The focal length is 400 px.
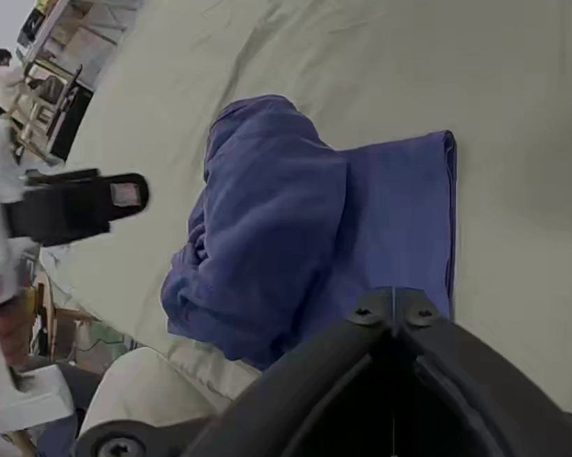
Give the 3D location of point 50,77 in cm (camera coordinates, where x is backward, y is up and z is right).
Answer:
(-344.6, 129.5, -247.8)

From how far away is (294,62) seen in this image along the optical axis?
1.339ft

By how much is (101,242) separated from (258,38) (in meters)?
0.434

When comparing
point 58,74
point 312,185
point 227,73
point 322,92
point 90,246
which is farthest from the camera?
point 58,74

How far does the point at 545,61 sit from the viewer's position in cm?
20.8

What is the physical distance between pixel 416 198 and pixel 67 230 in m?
0.264

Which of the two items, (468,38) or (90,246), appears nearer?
(468,38)

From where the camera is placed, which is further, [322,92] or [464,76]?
[322,92]

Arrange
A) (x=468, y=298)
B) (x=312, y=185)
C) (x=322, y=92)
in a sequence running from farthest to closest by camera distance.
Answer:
(x=322, y=92) → (x=312, y=185) → (x=468, y=298)

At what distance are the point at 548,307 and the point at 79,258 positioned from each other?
775mm

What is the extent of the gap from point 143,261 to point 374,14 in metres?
0.421

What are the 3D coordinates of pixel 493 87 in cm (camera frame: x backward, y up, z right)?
(-23.4, 9.4, 14.3)

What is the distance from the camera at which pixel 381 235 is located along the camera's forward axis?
27.5cm

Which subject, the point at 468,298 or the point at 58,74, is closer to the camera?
the point at 468,298

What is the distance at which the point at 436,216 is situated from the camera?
248mm

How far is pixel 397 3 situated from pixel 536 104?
18.8cm

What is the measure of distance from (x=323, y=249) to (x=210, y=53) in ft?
1.390

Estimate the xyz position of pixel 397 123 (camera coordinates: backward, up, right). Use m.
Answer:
(-0.289, 0.081, 0.085)

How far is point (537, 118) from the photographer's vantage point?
207 millimetres

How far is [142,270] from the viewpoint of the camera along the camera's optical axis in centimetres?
52.2

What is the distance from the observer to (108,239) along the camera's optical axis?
2.105 ft

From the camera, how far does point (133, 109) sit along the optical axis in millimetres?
757

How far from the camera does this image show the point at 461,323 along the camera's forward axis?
22.2 cm
